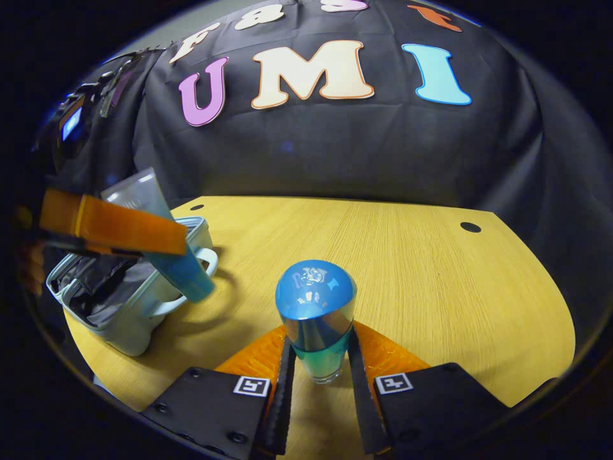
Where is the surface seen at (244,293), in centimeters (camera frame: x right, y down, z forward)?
(-9.7, 10.9, 29.5)

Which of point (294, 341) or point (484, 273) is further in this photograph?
point (484, 273)

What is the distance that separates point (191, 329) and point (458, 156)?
770 mm

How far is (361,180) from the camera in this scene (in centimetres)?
60.9

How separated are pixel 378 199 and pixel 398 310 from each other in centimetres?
46.1

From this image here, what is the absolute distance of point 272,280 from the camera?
32.1 centimetres

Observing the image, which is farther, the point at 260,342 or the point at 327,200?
the point at 327,200

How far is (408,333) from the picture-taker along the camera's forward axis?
0.198 m

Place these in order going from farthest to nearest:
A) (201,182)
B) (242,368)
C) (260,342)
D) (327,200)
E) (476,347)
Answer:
(201,182), (327,200), (476,347), (260,342), (242,368)

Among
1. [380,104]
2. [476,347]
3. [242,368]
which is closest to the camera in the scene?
[242,368]

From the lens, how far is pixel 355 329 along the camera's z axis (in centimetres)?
11.6

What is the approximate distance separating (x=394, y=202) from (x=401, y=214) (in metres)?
0.107

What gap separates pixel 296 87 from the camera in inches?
20.62

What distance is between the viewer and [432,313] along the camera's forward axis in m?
0.217

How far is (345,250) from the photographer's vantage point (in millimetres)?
387

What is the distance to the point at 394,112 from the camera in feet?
1.542

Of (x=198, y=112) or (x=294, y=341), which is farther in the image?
(x=198, y=112)

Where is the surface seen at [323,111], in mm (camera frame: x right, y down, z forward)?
(45, -414, 540)

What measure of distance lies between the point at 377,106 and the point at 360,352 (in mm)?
649

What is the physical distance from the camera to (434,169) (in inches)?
20.02

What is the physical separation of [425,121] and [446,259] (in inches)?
17.70

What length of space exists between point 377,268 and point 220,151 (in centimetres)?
74.3

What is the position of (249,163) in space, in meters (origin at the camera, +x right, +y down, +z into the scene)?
(-0.210, -0.277, 0.707)
